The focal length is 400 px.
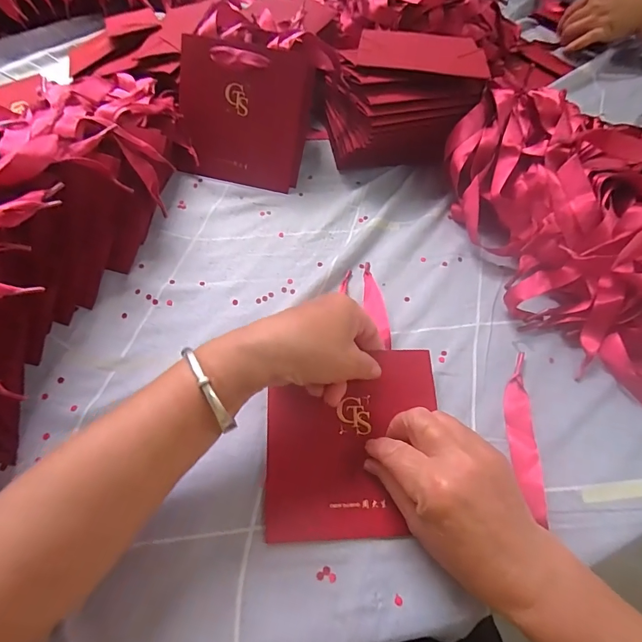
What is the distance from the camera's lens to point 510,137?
1.360 feet

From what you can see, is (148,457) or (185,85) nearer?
(148,457)

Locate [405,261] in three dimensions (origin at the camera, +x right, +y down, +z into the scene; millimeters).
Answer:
(89, -63, 420)

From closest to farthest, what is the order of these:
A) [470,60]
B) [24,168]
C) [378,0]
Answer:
1. [24,168]
2. [470,60]
3. [378,0]

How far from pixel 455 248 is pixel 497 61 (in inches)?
16.44

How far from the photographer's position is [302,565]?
0.896 feet

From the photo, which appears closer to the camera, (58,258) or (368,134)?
(58,258)

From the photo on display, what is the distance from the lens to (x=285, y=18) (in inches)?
19.51

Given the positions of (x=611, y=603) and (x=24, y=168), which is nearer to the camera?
(x=611, y=603)

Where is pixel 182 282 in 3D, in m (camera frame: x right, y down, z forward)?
(-0.138, -0.038, 0.395)

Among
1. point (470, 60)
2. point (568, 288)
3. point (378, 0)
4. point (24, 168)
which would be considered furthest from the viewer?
point (378, 0)

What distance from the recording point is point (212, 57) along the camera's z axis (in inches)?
16.87

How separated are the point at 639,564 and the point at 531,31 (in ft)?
6.714

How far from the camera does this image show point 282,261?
41.1cm

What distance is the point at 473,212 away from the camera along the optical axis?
416mm

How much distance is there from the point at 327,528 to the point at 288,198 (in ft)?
1.144

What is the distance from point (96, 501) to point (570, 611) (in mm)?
264

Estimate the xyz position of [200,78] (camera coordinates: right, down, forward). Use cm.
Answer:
(-13.3, -26.8, 43.8)

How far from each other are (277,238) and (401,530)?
30.0cm

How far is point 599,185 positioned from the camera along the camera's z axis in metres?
0.370

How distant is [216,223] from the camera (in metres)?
0.441

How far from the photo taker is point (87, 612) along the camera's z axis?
0.248m

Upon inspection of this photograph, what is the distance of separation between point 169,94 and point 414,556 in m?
0.548
